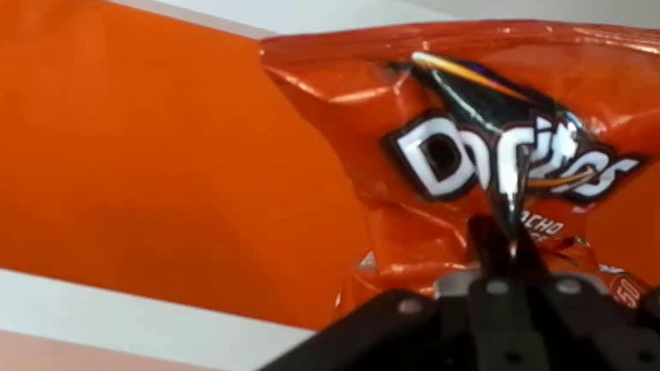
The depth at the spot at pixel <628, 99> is 140 millimetres.
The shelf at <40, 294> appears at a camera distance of 293 millimetres.
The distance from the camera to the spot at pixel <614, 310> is 116 millimetres.
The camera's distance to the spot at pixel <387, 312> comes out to 117 millimetres.
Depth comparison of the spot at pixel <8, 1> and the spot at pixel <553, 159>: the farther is the spot at pixel <8, 1>.
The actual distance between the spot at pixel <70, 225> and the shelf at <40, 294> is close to 223 millimetres.
